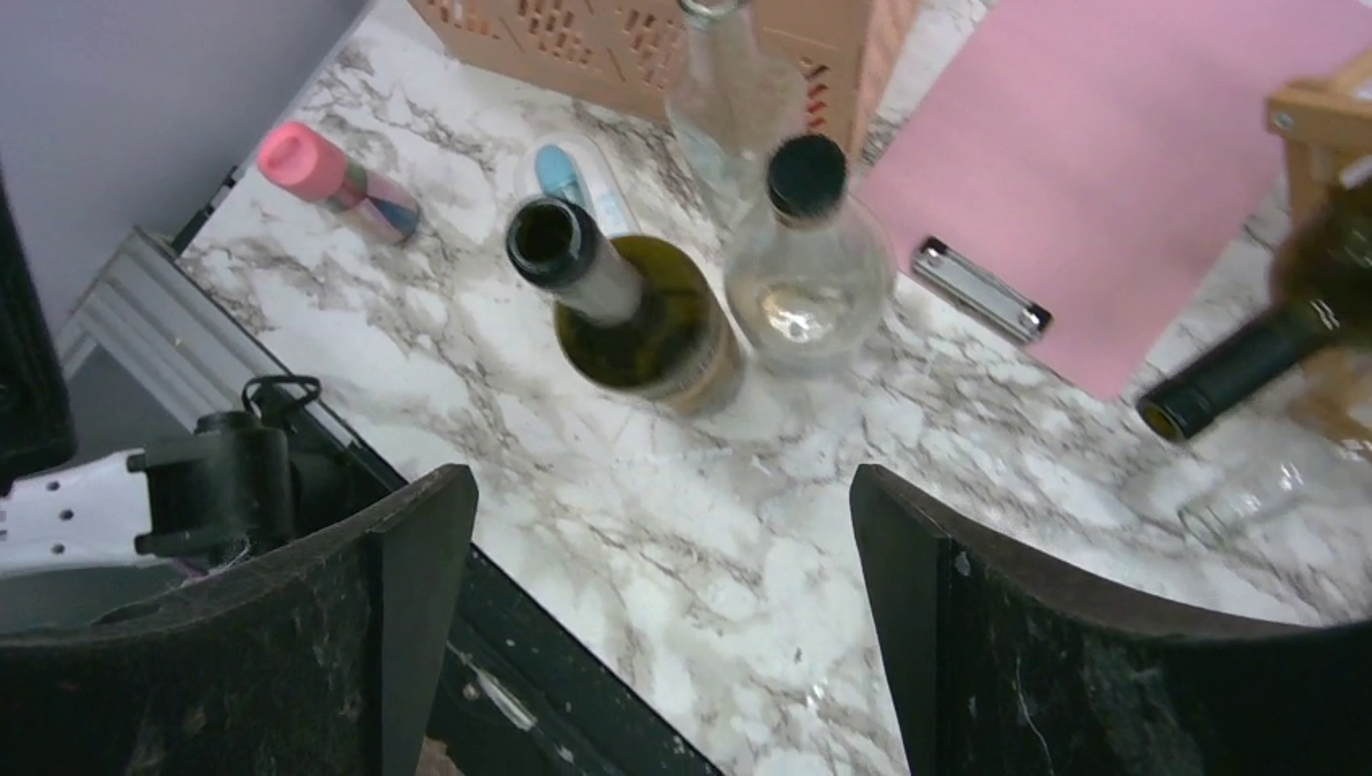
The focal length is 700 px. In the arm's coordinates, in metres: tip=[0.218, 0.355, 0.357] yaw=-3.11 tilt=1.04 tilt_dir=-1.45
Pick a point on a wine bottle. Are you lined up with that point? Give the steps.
Wine bottle: at (1317, 316)
Going straight down, the gripper lands at: (768, 498)
Error right in the image ≈ 0.244 m
Error up in the image ≈ 0.070 m
Image right, in the arm's axes = (cos(yaw), sin(yaw)) = (cos(-3.11), sin(-3.11)) = (-1.000, -0.032)
Image up, in the arm's axes = (-sin(yaw), cos(yaw)) = (0.032, -1.000)
Move = error right * image right + error up * image up = 0.244 * (-1.000, -0.032) + 0.070 * (0.032, -1.000) = (-0.242, -0.078) m
Goal = tip + move = (0.218, 0.355) + (-0.242, -0.078) = (-0.024, 0.277) m
Length of the move = sqrt((-0.242)^2 + (-0.078)^2) = 0.254 m
Lined up (within 0.02 m)? 0.254 >= 0.02, so no
